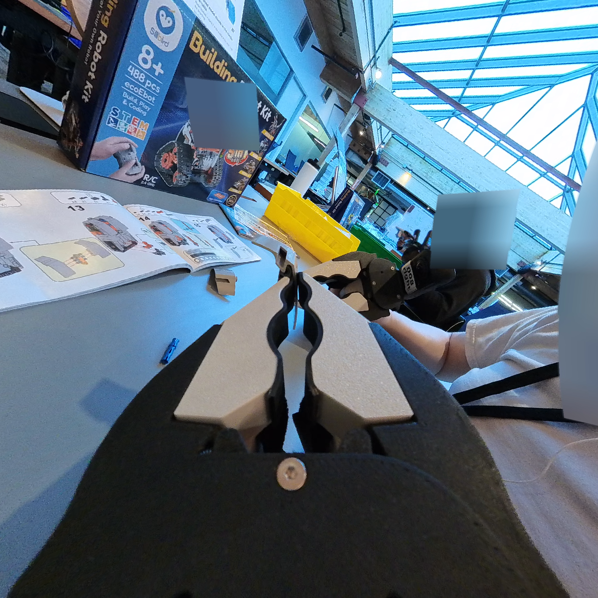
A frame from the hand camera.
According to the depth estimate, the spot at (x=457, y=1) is 450.8 cm from the camera.
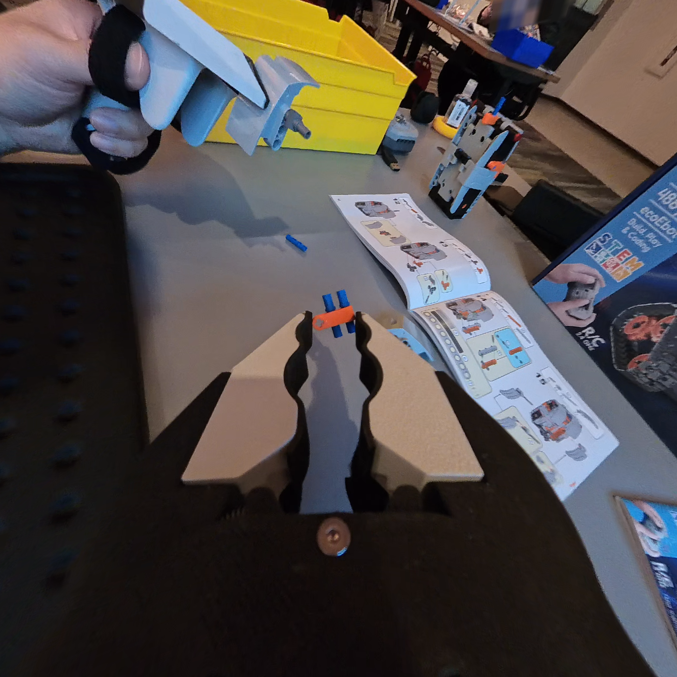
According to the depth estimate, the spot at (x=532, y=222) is 44.8 cm from the camera.
